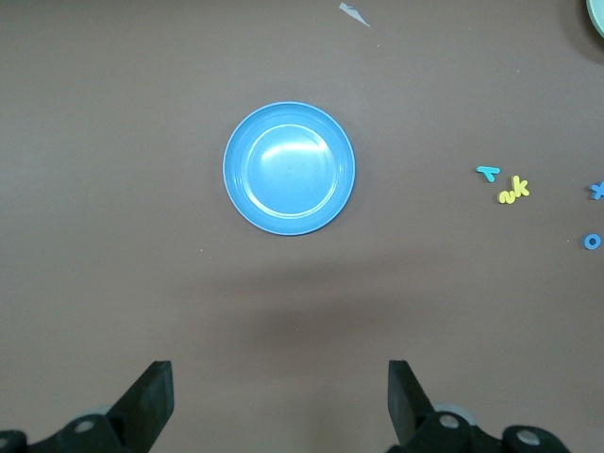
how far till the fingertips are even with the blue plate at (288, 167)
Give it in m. 0.411m.
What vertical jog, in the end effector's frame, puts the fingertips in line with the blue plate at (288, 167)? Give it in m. Up by 0.124m.
